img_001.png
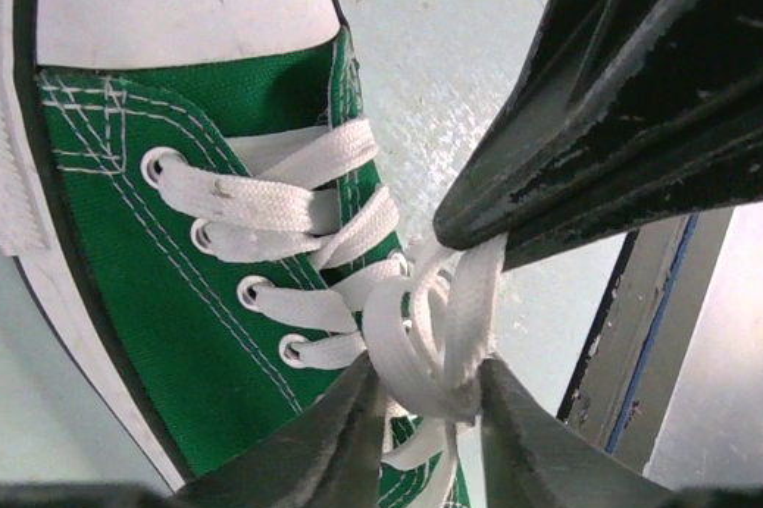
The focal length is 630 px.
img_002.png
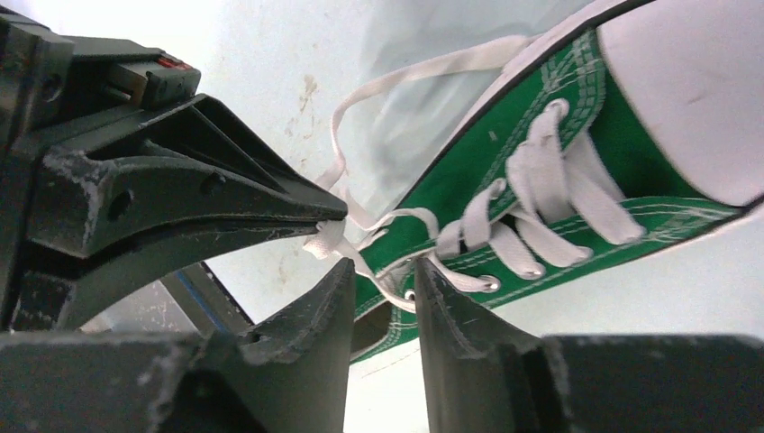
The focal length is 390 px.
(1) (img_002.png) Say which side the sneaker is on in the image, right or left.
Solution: right
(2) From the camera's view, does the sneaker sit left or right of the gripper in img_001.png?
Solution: left
